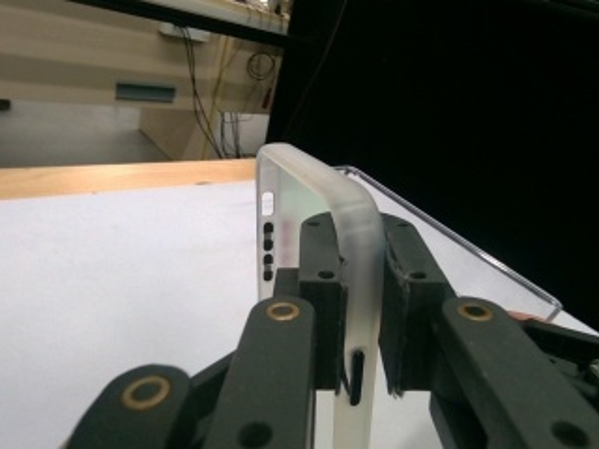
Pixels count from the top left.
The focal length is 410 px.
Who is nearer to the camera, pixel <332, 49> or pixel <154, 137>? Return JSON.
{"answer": "pixel <332, 49>"}
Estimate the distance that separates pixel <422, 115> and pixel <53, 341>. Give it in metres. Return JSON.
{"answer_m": 1.27}
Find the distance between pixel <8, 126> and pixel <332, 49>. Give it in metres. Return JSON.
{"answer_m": 1.41}
